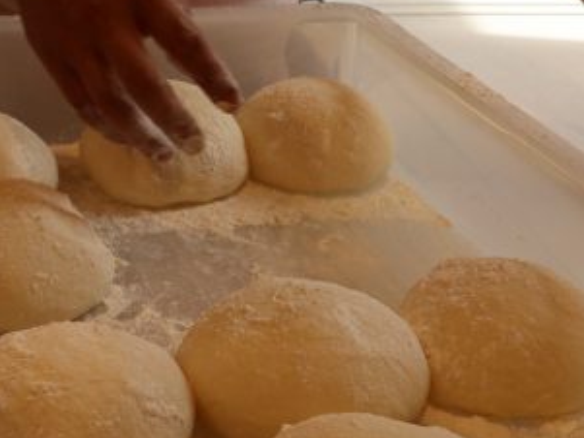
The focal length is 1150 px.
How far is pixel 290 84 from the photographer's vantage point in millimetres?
1146

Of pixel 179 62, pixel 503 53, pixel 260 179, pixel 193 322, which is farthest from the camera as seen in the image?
pixel 503 53

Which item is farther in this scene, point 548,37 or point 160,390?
point 548,37

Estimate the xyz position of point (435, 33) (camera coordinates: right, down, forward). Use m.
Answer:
(0.22, -0.29, 1.78)

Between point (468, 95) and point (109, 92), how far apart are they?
1.43 feet

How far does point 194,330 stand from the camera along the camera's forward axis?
82 cm

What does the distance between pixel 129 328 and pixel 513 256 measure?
348 millimetres

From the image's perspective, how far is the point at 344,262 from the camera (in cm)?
100

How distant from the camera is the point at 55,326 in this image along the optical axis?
30.2 inches

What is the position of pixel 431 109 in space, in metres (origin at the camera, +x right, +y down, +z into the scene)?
(0.14, -0.11, 1.12)

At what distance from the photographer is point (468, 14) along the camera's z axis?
6.18 ft

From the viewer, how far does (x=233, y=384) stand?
0.76 metres

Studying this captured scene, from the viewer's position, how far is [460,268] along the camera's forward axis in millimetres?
887

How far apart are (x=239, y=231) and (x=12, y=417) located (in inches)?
14.8

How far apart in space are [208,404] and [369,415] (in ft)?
0.39

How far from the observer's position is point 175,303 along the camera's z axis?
0.92 metres

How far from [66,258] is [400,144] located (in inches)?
16.8

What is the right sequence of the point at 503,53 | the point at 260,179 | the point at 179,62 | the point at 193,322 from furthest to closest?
the point at 503,53 → the point at 260,179 → the point at 193,322 → the point at 179,62

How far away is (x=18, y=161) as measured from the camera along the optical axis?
39.4 inches

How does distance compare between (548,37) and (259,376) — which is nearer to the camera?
(259,376)

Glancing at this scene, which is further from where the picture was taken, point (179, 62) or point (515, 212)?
point (515, 212)

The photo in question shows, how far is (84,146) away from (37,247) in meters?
0.22

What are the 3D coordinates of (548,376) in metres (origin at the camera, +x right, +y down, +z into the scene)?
(0.18, 0.11, 0.79)
